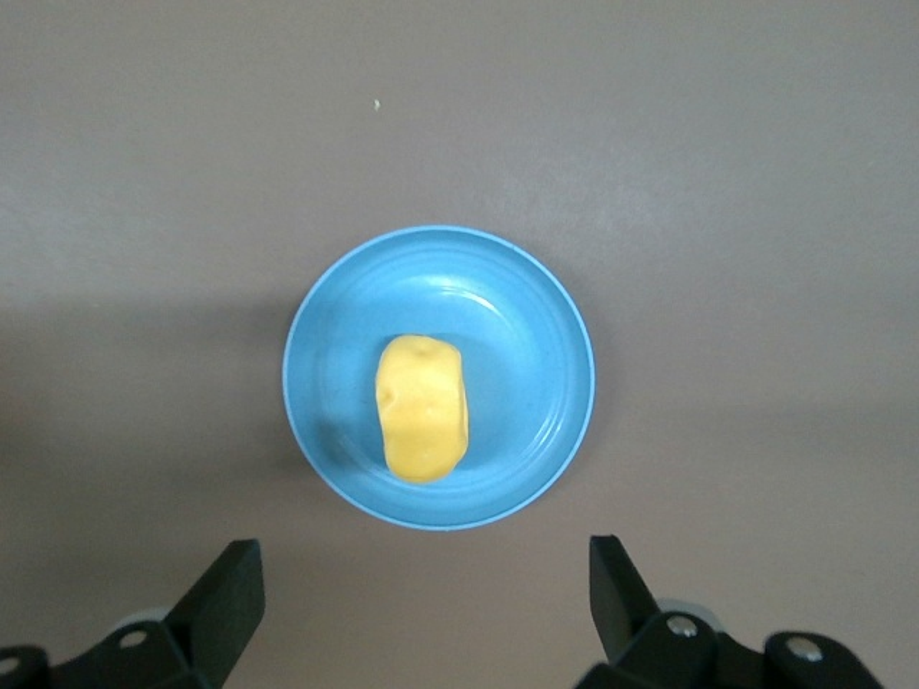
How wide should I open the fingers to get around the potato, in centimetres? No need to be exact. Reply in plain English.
The potato is roughly 5 centimetres across.

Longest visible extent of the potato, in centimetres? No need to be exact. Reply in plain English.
The physical length of the potato comes to roughly 9 centimetres.

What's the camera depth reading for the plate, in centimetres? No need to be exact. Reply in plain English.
In this image, the depth of the plate is roughly 36 centimetres.

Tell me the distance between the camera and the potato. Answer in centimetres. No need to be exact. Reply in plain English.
The distance from the camera to the potato is 33 centimetres.

